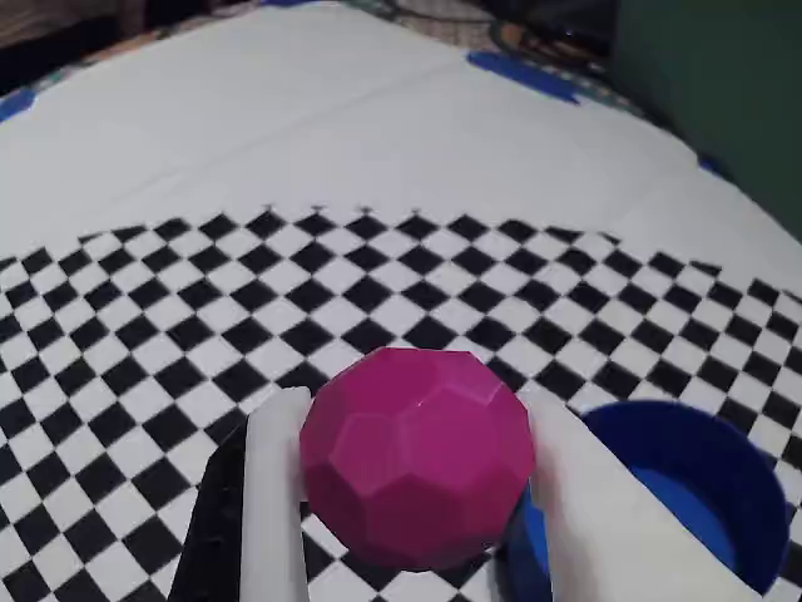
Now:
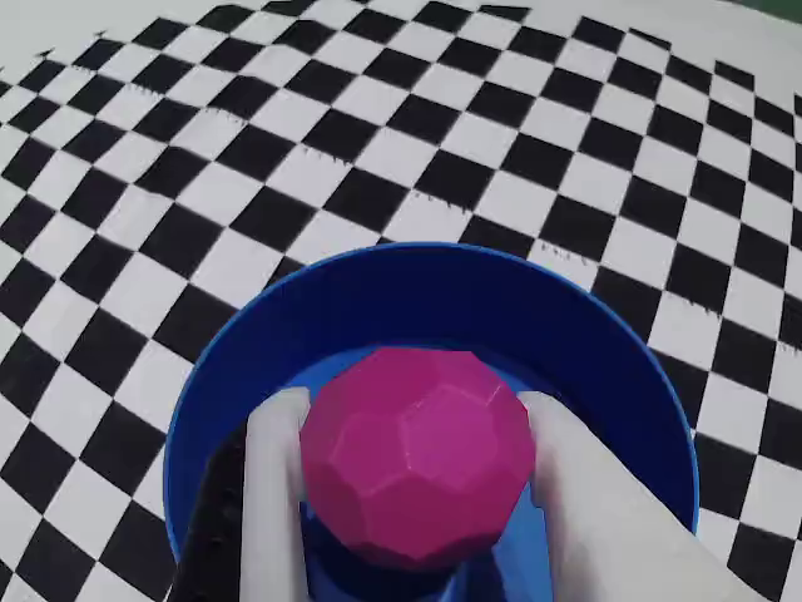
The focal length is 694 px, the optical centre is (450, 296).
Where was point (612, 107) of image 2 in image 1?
[765, 345]
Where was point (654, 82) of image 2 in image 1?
[793, 331]
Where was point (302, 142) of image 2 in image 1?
[578, 336]
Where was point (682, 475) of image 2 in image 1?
[784, 532]
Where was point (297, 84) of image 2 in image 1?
[573, 296]
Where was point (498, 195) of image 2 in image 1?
[694, 391]
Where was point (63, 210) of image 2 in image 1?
[404, 337]
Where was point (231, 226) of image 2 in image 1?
[533, 379]
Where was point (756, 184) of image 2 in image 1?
out of view
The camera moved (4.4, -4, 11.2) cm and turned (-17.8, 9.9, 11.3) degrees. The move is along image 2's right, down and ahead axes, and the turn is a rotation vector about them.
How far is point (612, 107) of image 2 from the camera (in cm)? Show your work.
Same point in image 1: (765, 345)
Lens distortion: too large to triangulate
Depth by eye ≈ 23.1 cm
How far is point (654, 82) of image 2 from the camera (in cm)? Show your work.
Same point in image 1: (793, 331)
Lens distortion: too large to triangulate
Depth by eye ≈ 24.4 cm
